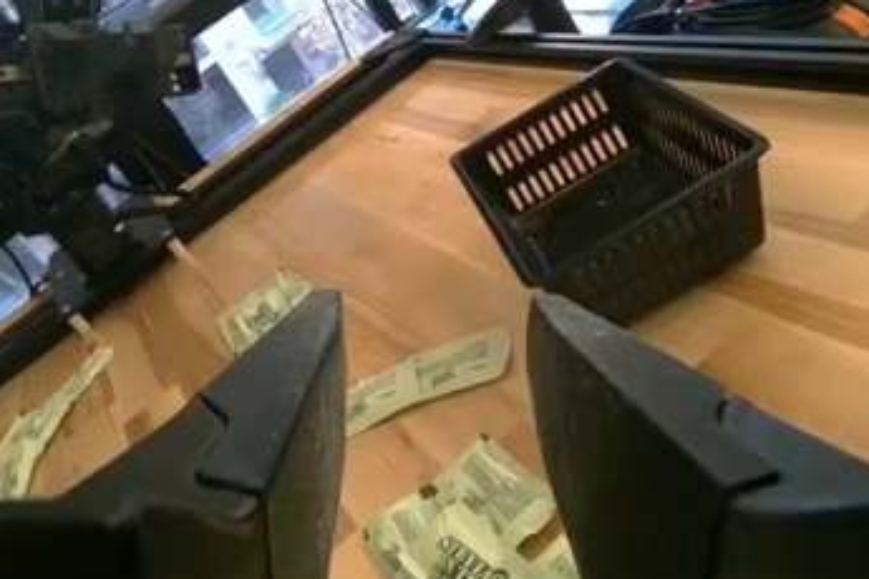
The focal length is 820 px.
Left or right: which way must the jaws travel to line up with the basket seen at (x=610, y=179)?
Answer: Right
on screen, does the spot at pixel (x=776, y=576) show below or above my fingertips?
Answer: Below
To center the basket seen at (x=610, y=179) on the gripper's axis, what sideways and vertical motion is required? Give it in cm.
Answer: Right: 12.4 centimetres / down: 10.5 centimetres
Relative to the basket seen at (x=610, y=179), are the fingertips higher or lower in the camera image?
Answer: Lower
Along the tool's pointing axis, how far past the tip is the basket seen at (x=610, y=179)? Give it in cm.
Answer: 33.8 centimetres
